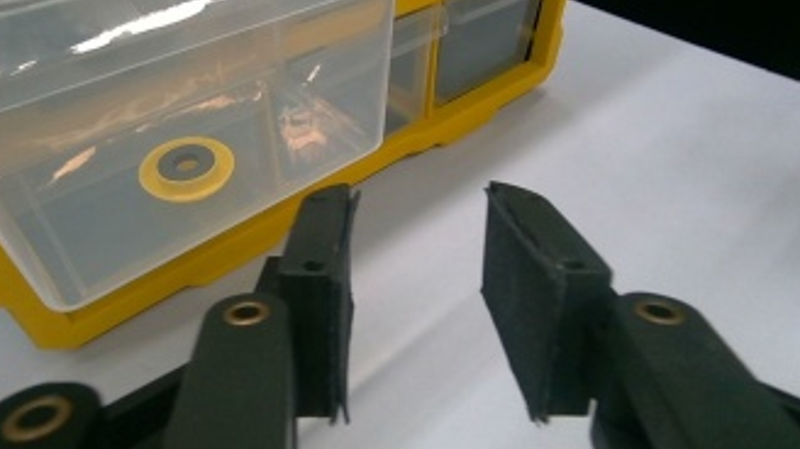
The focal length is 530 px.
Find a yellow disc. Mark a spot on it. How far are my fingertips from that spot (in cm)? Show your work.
Where the fingertips would meet: at (409, 232), depth ≈ 11.4 cm
Yellow disc: at (186, 172), depth ≈ 14.0 cm
Forward = object depth - fingertip depth = 14.0 - 11.4 = 2.6 cm
Right of the fingertips ≈ -5.7 cm
Down from the fingertips ≈ -1.4 cm
Straight-line distance = sqrt(forward^2 + right^2 + down^2) = sqrt(2.6^2 + (-5.7)^2 + (-1.4)^2) = 6.4 cm
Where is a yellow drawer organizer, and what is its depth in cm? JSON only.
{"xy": [206, 20], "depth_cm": 10.9}
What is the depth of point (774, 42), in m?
0.57
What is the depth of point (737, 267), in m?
0.30
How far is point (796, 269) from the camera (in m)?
0.29
